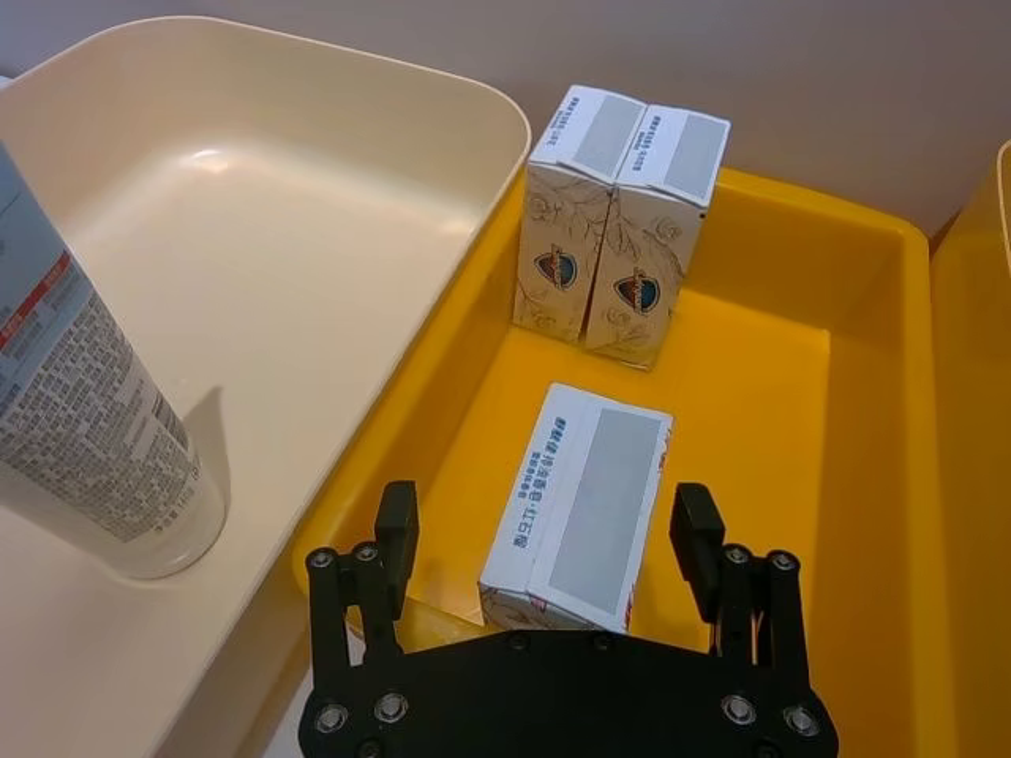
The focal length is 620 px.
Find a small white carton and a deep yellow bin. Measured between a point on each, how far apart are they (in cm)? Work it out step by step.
Small white carton: at (563, 564), depth ~ 14.3 cm
Deep yellow bin: at (795, 370), depth ~ 30.9 cm
Difference in the image plane ~ 13.9 cm
Depth difference = 30.9 - 14.3 = 16.6 cm
Distance = sqrt(difference in the image plane**2 + depth difference**2) = sqrt(13.9**2 + 16.6**2) = 21.7 cm
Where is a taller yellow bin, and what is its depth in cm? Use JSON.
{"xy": [970, 275], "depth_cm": 22.1}
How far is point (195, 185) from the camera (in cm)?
37.4
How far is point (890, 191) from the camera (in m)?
0.278
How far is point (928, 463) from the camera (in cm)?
20.3
